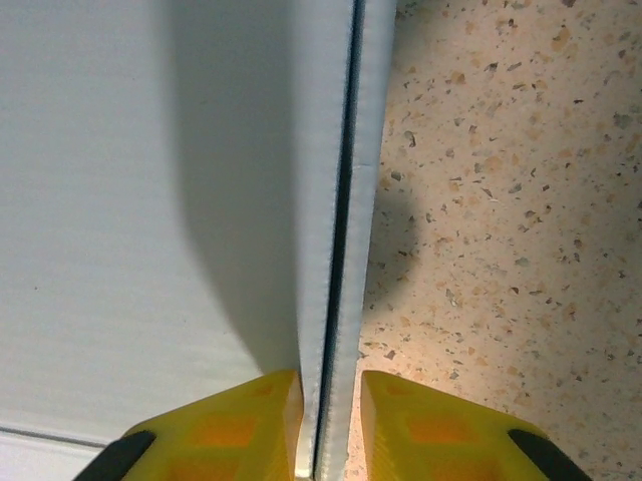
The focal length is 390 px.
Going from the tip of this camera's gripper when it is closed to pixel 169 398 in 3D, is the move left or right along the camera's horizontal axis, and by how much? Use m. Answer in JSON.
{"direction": "left", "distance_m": 0.040}

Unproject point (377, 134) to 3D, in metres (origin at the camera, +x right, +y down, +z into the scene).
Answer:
(0.011, -0.022, 0.077)

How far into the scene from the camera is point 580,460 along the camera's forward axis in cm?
11.8

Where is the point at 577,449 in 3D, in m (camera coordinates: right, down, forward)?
(0.077, 0.062, 0.117)

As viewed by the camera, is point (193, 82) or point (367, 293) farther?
point (367, 293)

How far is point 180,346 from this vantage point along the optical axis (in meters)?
0.094

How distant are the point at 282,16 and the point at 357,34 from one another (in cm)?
1.6

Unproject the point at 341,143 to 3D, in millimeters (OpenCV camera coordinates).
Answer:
(4, -21, 81)

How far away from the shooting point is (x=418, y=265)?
0.113 metres

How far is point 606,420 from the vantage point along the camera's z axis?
0.375 feet

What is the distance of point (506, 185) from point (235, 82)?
74 millimetres

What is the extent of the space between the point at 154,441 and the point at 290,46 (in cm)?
7.6

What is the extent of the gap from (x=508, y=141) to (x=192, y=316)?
0.302 ft

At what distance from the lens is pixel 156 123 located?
8.6 centimetres

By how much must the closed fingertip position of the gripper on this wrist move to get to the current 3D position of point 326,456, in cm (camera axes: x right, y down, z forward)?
(0.0, 1.8, 0.3)

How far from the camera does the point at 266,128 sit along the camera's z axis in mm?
82

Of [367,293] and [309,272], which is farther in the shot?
[367,293]

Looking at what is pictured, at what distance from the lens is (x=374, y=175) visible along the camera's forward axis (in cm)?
7.9

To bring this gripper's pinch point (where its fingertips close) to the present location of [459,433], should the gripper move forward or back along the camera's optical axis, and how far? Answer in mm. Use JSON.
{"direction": "back", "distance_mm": 27}

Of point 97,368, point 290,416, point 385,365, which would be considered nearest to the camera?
point 290,416

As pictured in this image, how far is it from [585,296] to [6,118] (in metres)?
0.155

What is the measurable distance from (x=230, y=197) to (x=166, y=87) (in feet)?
0.090

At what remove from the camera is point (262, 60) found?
8.0 centimetres

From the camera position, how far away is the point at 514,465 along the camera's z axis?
5.4 cm

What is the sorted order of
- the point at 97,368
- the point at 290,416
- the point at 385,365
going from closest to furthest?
the point at 290,416, the point at 97,368, the point at 385,365

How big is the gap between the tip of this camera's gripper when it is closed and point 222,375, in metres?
0.026
